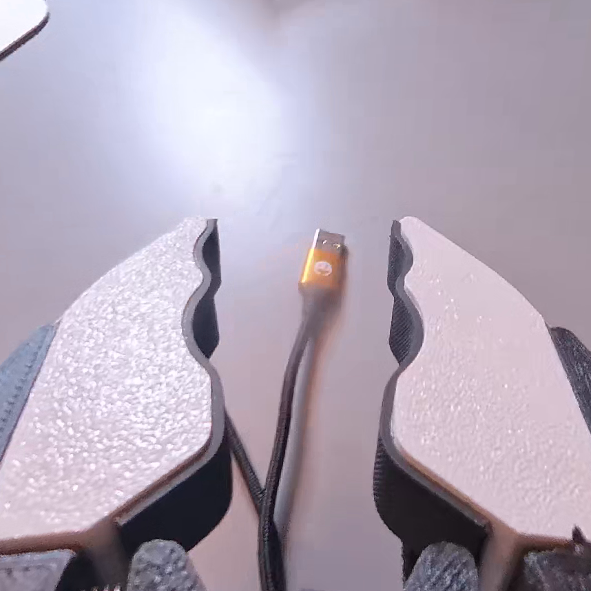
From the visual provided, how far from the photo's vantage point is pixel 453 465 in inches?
2.80

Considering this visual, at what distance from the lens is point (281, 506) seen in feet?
0.589

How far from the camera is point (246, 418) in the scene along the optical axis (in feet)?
0.644

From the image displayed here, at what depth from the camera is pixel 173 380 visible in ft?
0.273

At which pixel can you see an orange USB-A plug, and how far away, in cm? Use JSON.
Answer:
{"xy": [322, 263], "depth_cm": 22.0}

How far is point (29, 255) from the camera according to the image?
9.86 inches

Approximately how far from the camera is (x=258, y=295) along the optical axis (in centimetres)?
22.5

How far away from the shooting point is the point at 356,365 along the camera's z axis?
0.203 meters

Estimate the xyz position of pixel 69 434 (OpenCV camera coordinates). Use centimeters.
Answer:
(-3.0, 1.8, 7.5)

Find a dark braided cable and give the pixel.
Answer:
(281, 445)

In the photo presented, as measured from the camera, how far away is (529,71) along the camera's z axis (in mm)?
281
